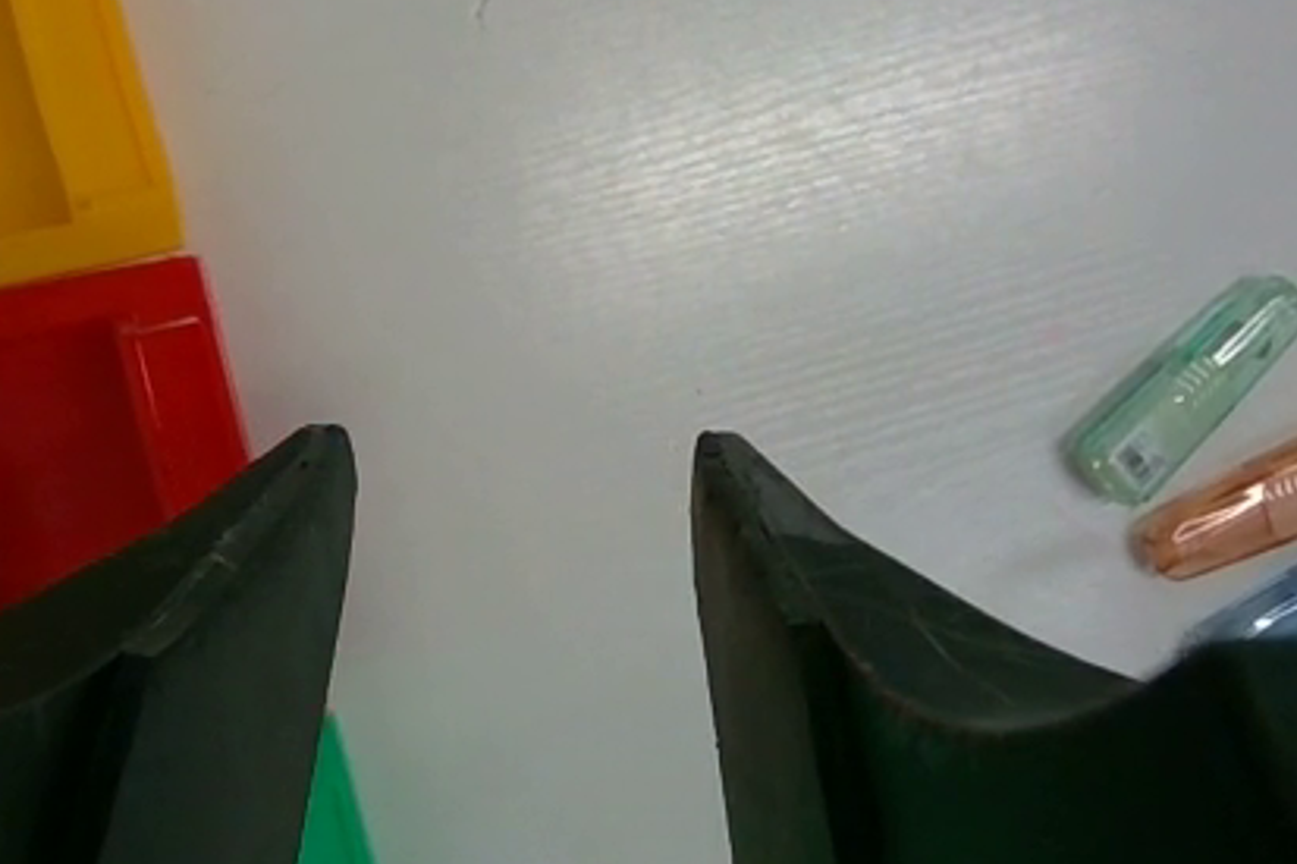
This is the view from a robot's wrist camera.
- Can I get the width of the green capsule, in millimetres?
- 27 millimeters
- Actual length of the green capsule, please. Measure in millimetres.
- 87 millimeters
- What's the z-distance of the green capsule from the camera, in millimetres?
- 354 millimeters
